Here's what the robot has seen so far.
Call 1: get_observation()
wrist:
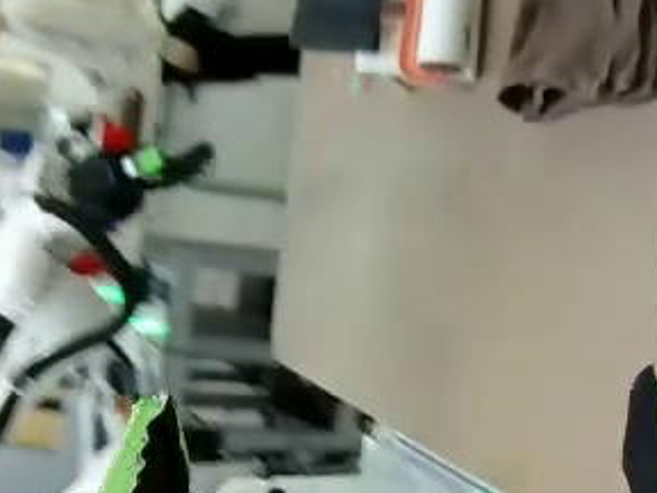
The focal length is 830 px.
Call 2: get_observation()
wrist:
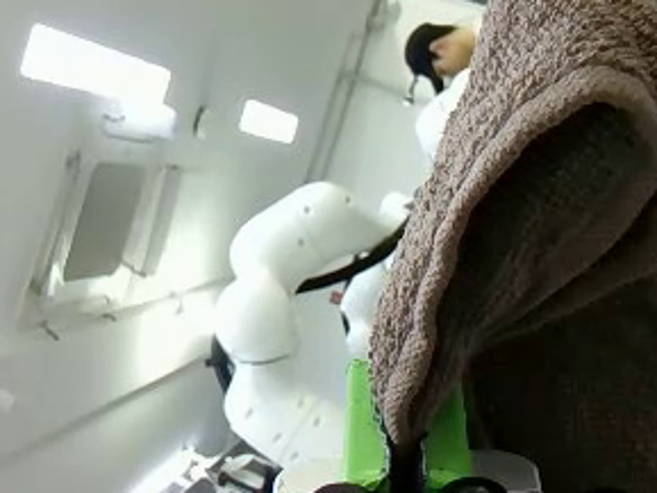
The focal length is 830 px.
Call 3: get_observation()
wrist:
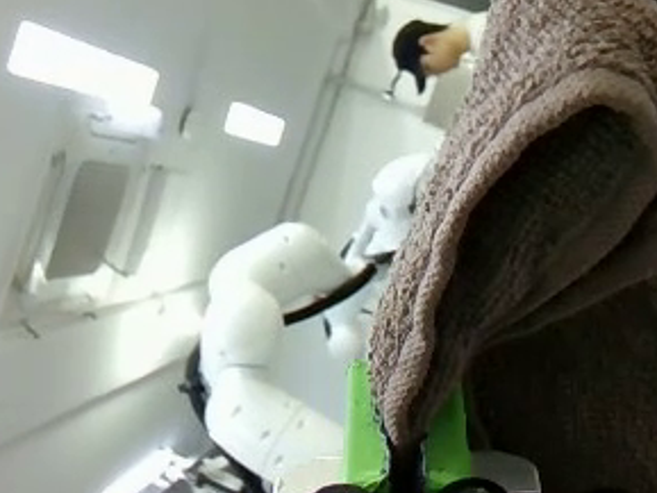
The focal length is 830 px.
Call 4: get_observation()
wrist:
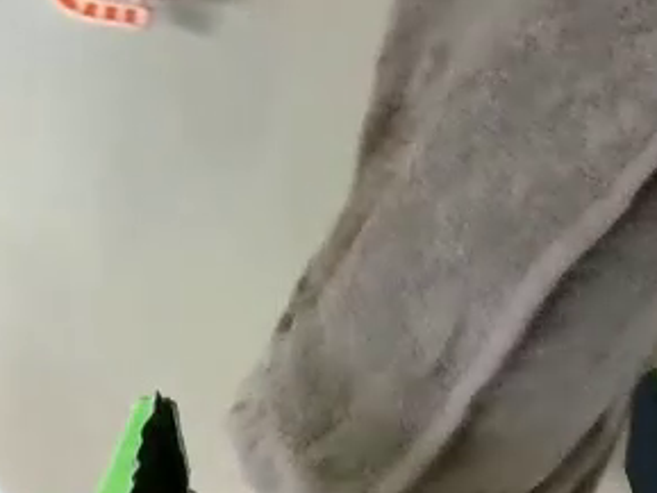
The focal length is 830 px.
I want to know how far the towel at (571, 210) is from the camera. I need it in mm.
185 millimetres.
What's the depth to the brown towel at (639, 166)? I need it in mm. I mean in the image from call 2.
107 millimetres.
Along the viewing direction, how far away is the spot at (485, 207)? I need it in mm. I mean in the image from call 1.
716 millimetres.
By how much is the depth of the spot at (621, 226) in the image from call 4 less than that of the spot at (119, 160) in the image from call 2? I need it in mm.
3110 millimetres.
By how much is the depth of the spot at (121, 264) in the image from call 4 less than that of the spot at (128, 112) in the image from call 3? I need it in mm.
2976 millimetres.
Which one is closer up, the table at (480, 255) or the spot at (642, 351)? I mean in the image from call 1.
The spot at (642, 351).
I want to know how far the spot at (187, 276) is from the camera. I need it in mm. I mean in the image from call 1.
2443 millimetres.
